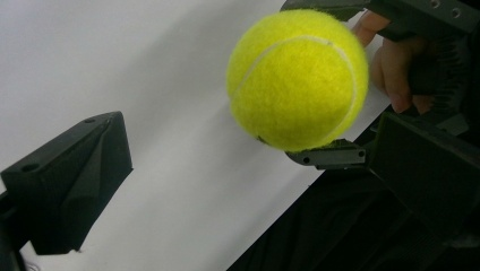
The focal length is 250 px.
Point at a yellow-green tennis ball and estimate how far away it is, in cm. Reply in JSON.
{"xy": [297, 70], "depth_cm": 9.3}
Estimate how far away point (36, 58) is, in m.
0.159
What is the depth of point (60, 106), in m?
0.169
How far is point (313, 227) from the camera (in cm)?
30.4
